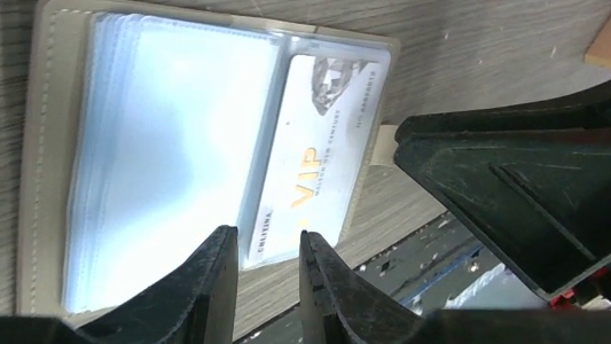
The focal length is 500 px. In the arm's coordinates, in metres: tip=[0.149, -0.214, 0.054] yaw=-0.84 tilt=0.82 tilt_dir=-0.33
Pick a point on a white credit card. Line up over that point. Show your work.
White credit card: pixel (333, 88)
Where the gripper would land: (202, 193)
Gap right in the image ≈ 0.062 m
Gap up in the image ≈ 0.023 m
Image right, in the arm's axes = (cos(yaw), sin(yaw)) = (cos(-0.84), sin(-0.84)) = (0.667, -0.745)
Image up, in the arm's axes = (-sin(yaw), cos(yaw)) = (0.745, 0.667)
Move = gap right × image right + gap up × image up = 0.062 × (0.667, -0.745) + 0.023 × (0.745, 0.667) = (0.058, -0.031) m
Goal = tip + move = (0.149, -0.214) + (0.058, -0.031) = (0.207, -0.245) m
Distance to move = √(0.058² + (-0.031)²) = 0.066 m
Already lined up (within 0.02 m)? 0.066 ≥ 0.02, so no
